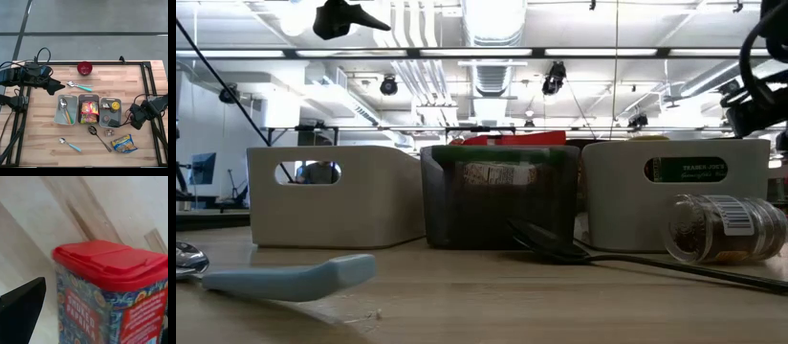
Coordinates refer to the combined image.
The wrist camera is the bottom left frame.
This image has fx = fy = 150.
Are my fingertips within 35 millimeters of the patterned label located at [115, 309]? Nope.
